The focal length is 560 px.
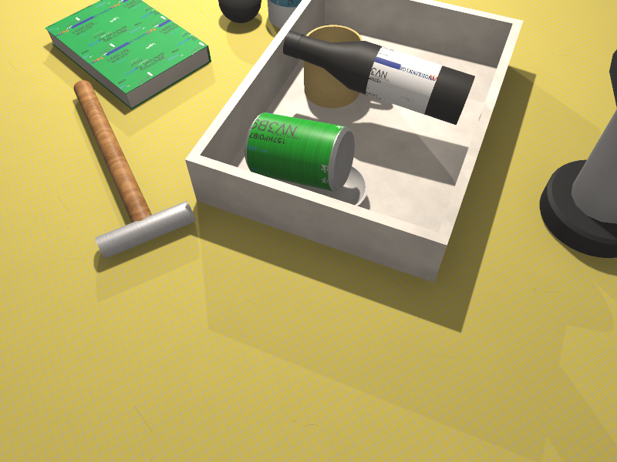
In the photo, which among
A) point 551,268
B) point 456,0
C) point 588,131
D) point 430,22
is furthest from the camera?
point 456,0

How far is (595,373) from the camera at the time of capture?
1.832 feet

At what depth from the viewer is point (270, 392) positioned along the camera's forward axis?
1.808 feet

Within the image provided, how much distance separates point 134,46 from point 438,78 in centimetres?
44.8

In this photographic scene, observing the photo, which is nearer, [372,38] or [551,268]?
[551,268]

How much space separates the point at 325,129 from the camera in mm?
614

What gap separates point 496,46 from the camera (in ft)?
2.627

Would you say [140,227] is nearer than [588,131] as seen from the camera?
Yes

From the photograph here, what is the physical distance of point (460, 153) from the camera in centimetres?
72.6

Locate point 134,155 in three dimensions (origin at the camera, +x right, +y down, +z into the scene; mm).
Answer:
(-228, -99, 734)

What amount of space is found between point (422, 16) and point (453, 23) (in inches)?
1.83

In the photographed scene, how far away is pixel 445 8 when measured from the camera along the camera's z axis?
0.787m

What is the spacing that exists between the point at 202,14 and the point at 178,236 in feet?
1.436

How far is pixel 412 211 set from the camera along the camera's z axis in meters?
0.673

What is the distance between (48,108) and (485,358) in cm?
65.8

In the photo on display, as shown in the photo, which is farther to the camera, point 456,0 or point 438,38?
point 456,0

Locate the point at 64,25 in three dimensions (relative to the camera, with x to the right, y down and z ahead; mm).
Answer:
(-369, -312, 849)

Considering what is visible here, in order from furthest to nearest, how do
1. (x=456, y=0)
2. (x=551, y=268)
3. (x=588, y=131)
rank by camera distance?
(x=456, y=0) → (x=588, y=131) → (x=551, y=268)

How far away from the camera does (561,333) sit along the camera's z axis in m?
0.583

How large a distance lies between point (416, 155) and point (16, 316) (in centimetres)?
50.6

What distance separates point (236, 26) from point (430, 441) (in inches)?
26.68

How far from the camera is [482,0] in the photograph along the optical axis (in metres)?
0.924

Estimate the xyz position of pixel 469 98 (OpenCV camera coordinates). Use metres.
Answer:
(0.225, -0.185, 0.785)
